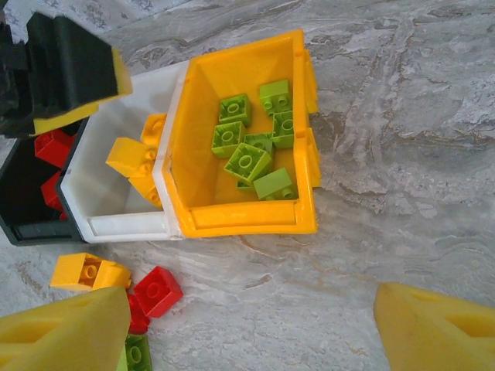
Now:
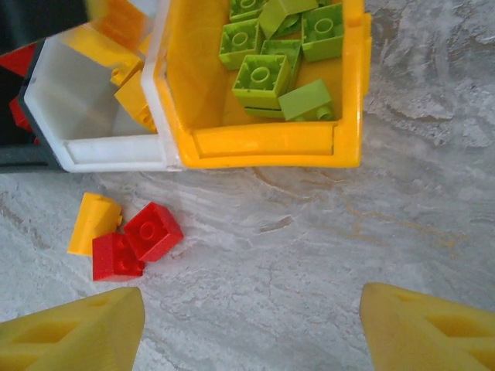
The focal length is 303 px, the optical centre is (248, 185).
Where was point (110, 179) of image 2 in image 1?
[122, 248]
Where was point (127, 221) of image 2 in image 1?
[135, 283]
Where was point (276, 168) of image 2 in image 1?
[257, 235]
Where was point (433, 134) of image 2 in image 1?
[374, 205]
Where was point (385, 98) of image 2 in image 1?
[338, 178]
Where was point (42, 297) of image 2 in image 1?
hidden
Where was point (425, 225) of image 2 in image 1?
[372, 277]
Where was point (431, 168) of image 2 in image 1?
[374, 231]
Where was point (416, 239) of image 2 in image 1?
[366, 288]
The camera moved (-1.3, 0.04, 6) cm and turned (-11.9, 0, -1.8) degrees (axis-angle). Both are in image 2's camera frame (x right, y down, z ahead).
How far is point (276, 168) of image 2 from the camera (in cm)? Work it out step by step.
Same point in image 1: (257, 235)
Lens distortion: small
Without the rotation = (257, 235) rotated by (11.9, 0, 1.8) degrees = (256, 172)
Parallax in x = 256 - 276 = -20 px
Pixels from centre = 256 - 248 = 8 px
Depth = (focal length × move right - pixels from centre × move ahead) / parallax = (303 × (-1.3) - 8 × 6) / (-20) = (-393.9 - 48) / (-20) = -441.9 / (-20) = 22.1 cm
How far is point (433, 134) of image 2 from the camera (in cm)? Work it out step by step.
Same point in image 1: (374, 205)
Lens distortion: small
Without the rotation = (374, 205) rotated by (11.9, 0, 1.8) degrees = (375, 146)
Parallax in x = 375 - 433 = -58 px
Pixels from centre = 375 - 248 = 127 px
Depth = (focal length × move right - pixels from centre × move ahead) / parallax = (303 × (-1.3) - 127 × 6) / (-58) = (-393.9 - 762) / (-58) = -1155.9 / (-58) = 19.9 cm
